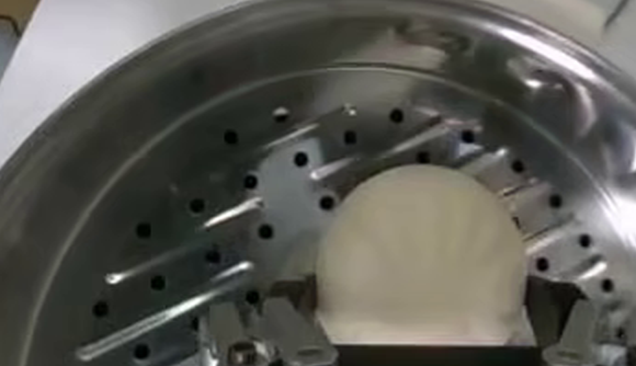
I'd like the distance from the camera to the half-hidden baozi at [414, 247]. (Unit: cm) 22.4
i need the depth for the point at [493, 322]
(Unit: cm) 21.0
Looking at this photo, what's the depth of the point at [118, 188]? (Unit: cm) 26.4
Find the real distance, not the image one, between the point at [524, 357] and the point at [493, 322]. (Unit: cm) 5.8
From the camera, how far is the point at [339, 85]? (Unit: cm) 27.8
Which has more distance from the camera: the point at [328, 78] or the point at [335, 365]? point at [328, 78]
